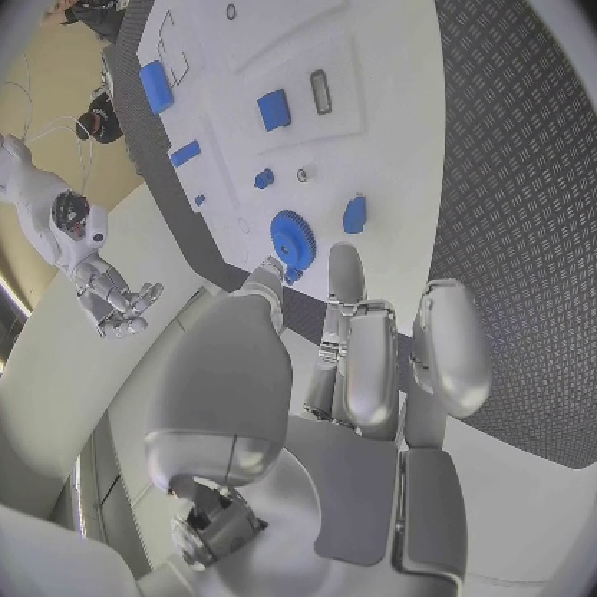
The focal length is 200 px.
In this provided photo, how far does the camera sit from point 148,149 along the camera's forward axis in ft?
1.08

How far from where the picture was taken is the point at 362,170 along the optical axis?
0.13m

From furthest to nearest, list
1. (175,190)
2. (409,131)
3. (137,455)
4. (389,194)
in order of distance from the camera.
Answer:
(137,455)
(175,190)
(389,194)
(409,131)

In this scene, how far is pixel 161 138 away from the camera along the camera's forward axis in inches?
10.67

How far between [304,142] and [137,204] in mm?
1474

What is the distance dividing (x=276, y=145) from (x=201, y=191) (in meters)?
0.18

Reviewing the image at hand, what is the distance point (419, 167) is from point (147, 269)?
1.58 meters

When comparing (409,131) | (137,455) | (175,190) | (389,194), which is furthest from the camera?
(137,455)

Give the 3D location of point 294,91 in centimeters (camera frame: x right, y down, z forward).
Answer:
(-0.2, -11.8, 11.0)

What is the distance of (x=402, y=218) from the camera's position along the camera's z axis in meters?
0.13

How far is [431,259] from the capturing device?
130 mm

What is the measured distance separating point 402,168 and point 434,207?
0.03 meters

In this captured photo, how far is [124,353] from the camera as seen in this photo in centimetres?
107.4

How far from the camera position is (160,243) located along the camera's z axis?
1.21 metres

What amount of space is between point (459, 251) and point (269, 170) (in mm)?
179

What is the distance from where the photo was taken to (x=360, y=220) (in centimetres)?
14.2

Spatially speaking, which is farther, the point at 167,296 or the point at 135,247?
the point at 167,296

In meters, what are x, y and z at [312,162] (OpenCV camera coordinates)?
(0.011, -0.090, 0.148)

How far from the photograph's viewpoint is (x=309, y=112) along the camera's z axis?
0.12 metres

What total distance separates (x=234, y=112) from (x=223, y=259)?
28.2 cm

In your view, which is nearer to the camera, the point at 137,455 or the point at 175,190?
the point at 175,190

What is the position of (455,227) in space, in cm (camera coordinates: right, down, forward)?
(11.1, -4.1, 10.8)
